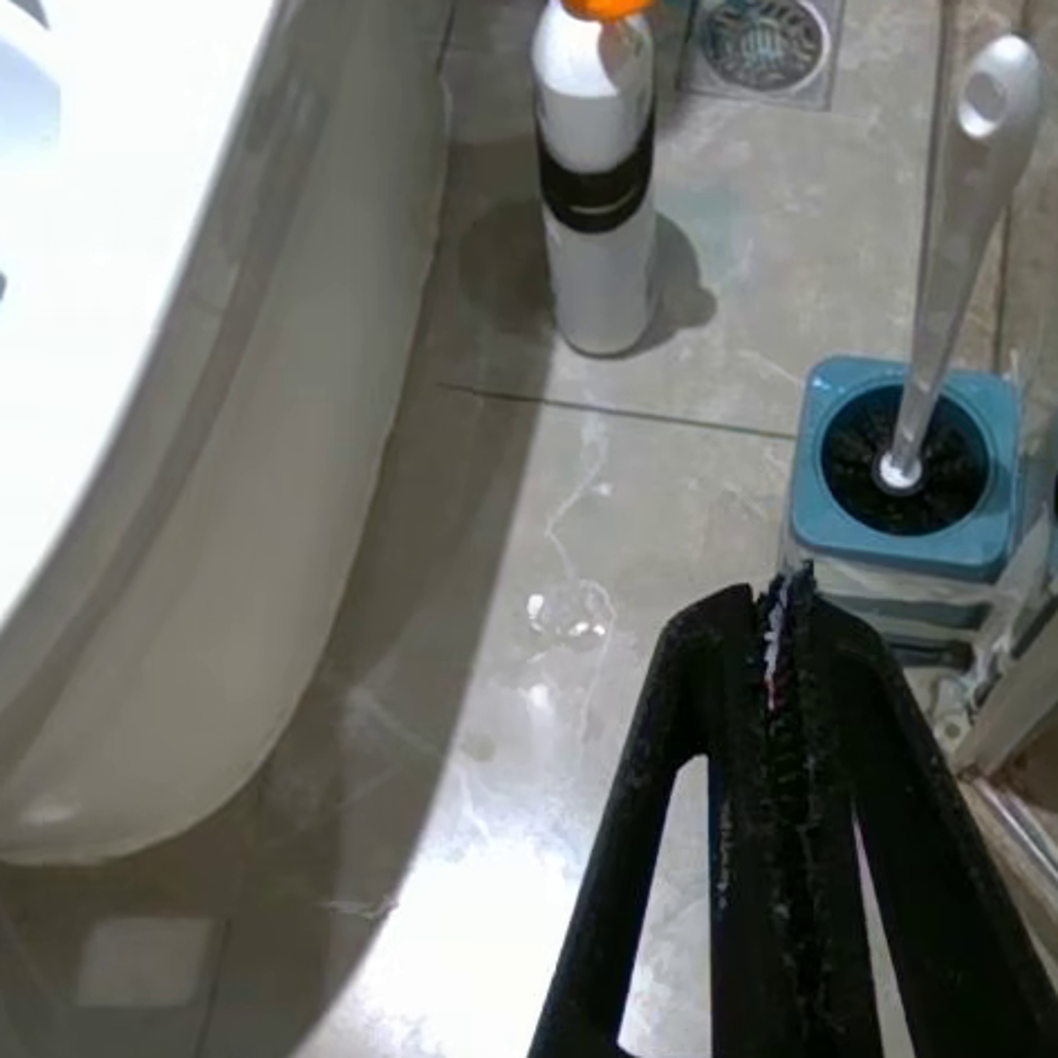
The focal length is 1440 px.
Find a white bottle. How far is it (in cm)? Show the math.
Position in the image: (590, 52)
Edges: (541, 147), (651, 147)
Size in the image = 651 - 541 = 110 px
Physical size ≈ 5.4 cm
Depth = focal length * physical size / size in the image = 1440 * 5.4 / 110 = 70.7 cm
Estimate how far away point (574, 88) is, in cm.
66.3
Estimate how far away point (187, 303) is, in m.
0.449
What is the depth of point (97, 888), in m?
0.793
